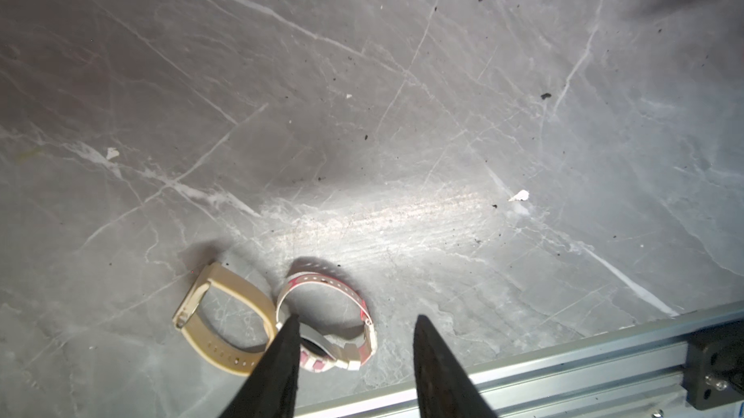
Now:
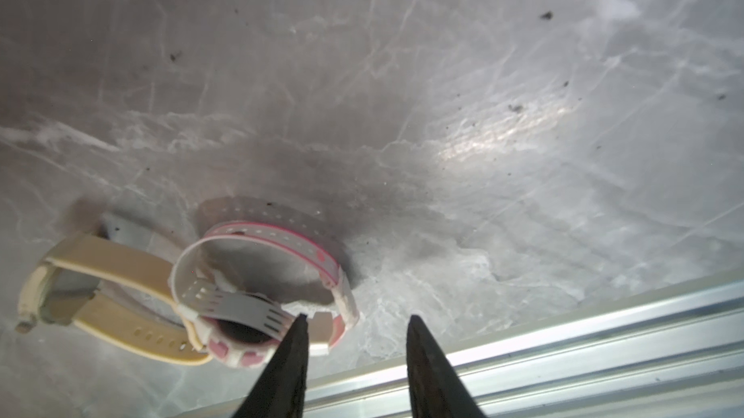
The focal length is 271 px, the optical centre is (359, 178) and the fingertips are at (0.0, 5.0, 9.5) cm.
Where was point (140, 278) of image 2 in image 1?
[254, 301]
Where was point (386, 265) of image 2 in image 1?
[395, 315]
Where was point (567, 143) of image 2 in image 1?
[498, 262]
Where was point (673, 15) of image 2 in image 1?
[540, 217]
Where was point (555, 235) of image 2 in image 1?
[488, 310]
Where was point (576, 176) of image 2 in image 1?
[500, 279]
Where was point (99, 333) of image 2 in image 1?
[191, 341]
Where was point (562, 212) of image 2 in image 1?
[493, 297]
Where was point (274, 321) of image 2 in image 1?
[326, 344]
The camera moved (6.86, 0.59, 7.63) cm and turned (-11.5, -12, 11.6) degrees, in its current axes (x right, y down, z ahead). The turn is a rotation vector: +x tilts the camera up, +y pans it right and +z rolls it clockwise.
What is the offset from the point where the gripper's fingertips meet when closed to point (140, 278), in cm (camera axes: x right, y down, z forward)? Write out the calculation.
Match in image 1: (254, 301)
Lens distortion: small
Corrected for the turn = (254, 301) rotated by (11.5, 12, -11.6) degrees = (338, 247)
Disparity in x = 338 - 140 = 198 px
Pixels from centre = 338 - 359 = -21 px
Depth = (focal length * move right - pixels from centre * move ahead) / disparity = (271 * 6.86 - (-21) * 7.63) / 198 = (1859.06 - (-160.23)) / 198 = 2019.29 / 198 = 10.2 cm
Right of the camera: about -8.3 cm
Down from the camera: about 3.5 cm
From the fingertips = (right, down, depth) - fingertips = (-8.3, 3.5, 10.2) - (0.0, 5.0, 9.5) = (-8.3, -1.5, 0.7) cm
Would the fingertips close on that exact spot? no
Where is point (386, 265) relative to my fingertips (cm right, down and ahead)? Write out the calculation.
Match in image 1: (395, 315)
Lens distortion: small
Corrected for the turn = (395, 315) rotated by (11.5, 12, -11.6) degrees = (472, 243)
Disparity in x = 472 - 386 = 86 px
Pixels from centre = 472 - 359 = 113 px
Depth = (focal length * move right - pixels from centre * move ahead) / disparity = (271 * 6.86 - 113 * 7.63) / 86 = (1859.06 - 862.19) / 86 = 996.87 / 86 = 11.6 cm
Right of the camera: about 1.1 cm
Down from the camera: about 3.5 cm
From the fingertips = (right, down, depth) - fingertips = (1.1, 3.5, 11.6) - (0.0, 5.0, 9.5) = (1.1, -1.5, 2.1) cm
Would the fingertips close on that exact spot? no
